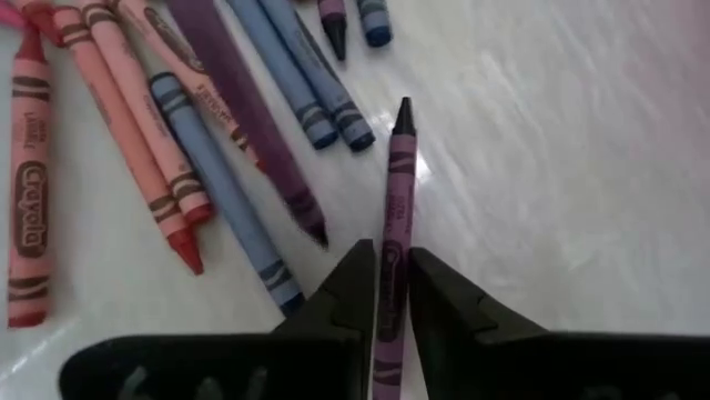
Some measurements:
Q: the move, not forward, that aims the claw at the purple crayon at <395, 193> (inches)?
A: right 0.0 inches; up 0.8 inches
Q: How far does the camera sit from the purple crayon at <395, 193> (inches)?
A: approximately 4.1 inches
